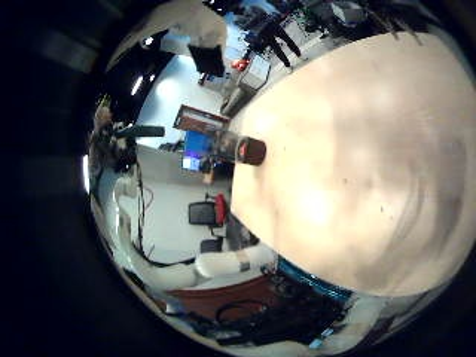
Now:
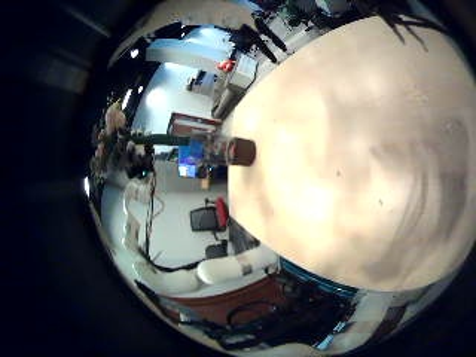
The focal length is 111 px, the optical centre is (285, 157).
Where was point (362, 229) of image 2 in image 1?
[361, 234]
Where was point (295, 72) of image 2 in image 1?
[310, 80]
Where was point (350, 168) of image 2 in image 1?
[355, 177]
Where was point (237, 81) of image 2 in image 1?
[248, 80]
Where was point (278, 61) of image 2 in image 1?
[292, 66]
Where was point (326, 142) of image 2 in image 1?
[335, 150]
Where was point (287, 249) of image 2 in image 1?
[289, 249]
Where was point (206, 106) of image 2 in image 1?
[215, 102]
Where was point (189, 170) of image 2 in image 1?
[194, 163]
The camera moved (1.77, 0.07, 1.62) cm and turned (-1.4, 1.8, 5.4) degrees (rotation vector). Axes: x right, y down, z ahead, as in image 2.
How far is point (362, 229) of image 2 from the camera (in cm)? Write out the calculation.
In image 1: (361, 234)
Lens distortion: too large to triangulate
Depth by eye ≈ 16.2 cm
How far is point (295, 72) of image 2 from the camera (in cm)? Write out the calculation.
In image 1: (310, 80)
Lens distortion: too large to triangulate
Depth by eye ≈ 33.2 cm
